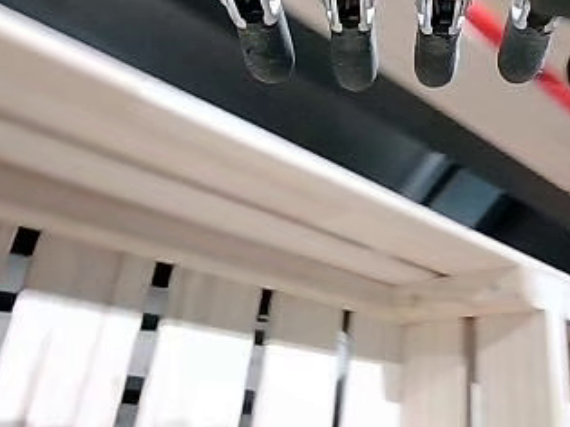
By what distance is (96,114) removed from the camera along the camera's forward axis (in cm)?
28.3

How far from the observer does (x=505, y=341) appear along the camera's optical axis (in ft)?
1.369

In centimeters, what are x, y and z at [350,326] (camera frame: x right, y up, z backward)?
(5.6, -9.7, -48.4)

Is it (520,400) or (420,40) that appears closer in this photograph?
(420,40)

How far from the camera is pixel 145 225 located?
0.387 meters

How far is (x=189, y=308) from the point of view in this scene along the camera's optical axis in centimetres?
41.0

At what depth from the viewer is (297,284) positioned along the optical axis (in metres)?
0.441

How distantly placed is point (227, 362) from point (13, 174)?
0.179 meters

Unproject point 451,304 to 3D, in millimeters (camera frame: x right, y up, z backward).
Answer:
(134, -75, -444)

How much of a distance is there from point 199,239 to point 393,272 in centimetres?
15.0

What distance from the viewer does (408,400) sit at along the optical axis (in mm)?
475

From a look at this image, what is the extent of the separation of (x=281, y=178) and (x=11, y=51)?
132 mm

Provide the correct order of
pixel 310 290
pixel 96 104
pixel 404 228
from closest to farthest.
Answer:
1. pixel 96 104
2. pixel 404 228
3. pixel 310 290

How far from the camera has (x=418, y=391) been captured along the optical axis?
0.469 metres

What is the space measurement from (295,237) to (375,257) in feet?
0.215

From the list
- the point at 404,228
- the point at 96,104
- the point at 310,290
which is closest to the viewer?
the point at 96,104

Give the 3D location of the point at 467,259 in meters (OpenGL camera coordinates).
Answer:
(0.135, -0.035, -0.403)

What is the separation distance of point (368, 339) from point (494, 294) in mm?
121

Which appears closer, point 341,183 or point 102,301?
point 341,183

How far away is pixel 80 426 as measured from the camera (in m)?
0.357

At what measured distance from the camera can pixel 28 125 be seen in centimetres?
30.1

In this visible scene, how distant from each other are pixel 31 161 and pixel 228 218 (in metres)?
0.110
